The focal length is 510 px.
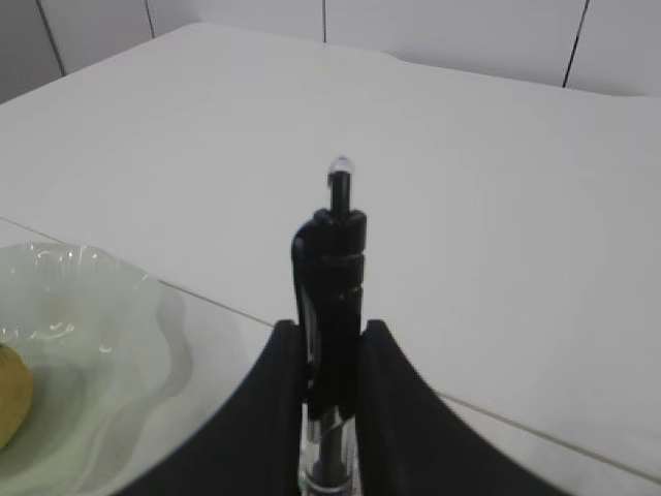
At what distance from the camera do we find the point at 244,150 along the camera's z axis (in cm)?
61.5

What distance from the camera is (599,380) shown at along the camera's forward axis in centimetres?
34.8

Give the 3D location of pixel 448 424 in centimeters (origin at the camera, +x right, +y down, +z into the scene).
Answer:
(1.7, 2.9, 7.6)

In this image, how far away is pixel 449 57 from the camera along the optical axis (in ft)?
2.730

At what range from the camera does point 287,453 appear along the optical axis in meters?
0.078

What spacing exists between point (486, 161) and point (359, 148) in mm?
149

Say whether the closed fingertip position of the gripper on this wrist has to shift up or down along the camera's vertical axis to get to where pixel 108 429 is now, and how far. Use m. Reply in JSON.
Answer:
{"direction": "down", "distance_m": 0.078}

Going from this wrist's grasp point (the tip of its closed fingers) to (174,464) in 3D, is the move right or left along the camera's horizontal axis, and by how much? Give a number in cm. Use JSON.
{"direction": "left", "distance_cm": 1.9}

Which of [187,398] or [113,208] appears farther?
[113,208]

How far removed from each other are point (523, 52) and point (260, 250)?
1.813 ft

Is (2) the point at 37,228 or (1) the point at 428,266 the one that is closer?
(1) the point at 428,266

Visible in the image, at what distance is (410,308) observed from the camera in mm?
405

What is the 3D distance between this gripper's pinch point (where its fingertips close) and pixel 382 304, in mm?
292

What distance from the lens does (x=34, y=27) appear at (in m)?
1.218

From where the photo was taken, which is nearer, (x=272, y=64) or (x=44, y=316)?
(x=44, y=316)

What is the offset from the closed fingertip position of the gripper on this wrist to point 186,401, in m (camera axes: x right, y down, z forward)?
(-0.096, 0.090, 0.219)

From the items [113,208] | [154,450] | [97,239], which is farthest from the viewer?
[113,208]

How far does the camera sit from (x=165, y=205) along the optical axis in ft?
1.726

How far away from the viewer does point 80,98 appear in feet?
2.448

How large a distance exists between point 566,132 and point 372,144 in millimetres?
244

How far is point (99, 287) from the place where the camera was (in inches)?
14.74

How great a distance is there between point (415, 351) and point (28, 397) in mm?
255

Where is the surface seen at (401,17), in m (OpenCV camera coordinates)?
(0.113, -0.347, 0.835)

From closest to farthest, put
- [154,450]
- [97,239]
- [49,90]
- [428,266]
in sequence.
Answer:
[154,450] → [428,266] → [97,239] → [49,90]

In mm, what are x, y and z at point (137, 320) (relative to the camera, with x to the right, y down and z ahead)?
(-133, 63, 348)

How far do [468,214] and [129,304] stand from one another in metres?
0.321

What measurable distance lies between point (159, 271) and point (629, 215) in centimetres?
44.7
